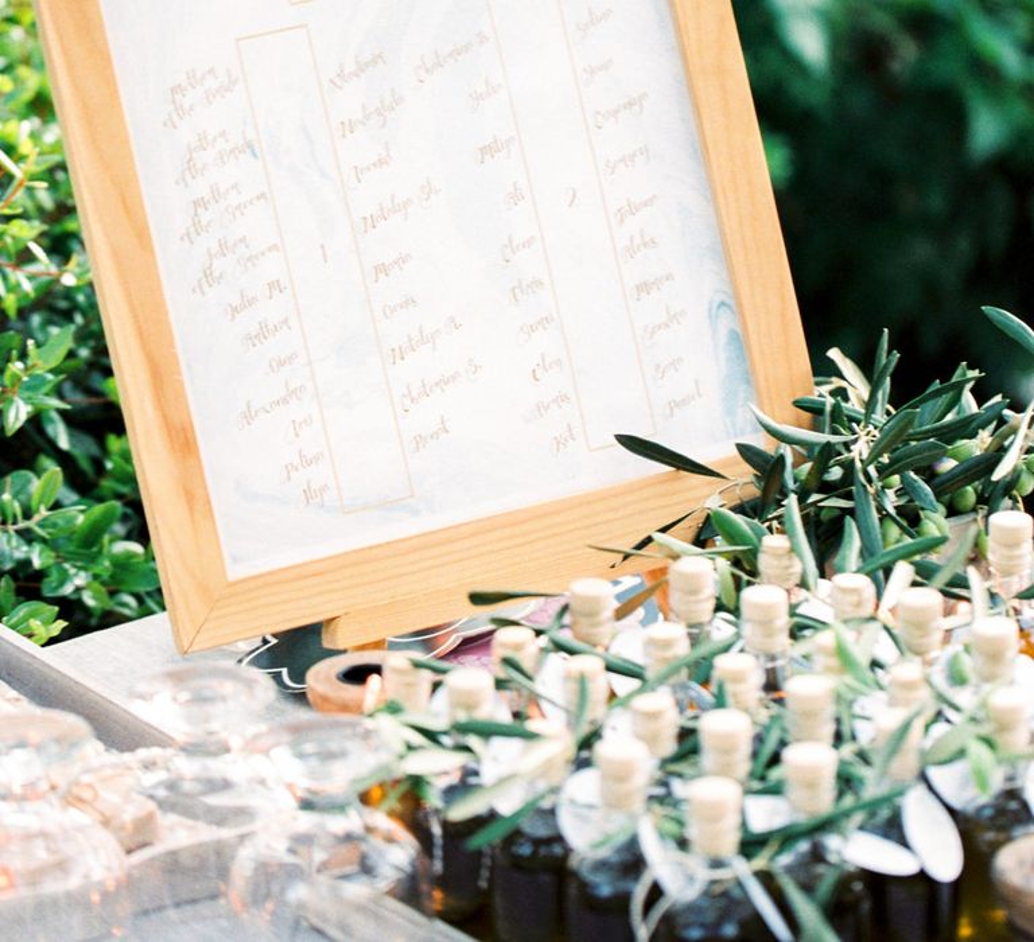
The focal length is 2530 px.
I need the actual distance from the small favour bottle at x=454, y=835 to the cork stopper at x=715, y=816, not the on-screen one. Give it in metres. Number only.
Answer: 0.163
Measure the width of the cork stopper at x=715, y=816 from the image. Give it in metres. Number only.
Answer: 0.019
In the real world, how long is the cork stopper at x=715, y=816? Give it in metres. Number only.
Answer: 0.030
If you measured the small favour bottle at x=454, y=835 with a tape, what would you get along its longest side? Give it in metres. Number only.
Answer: 0.108
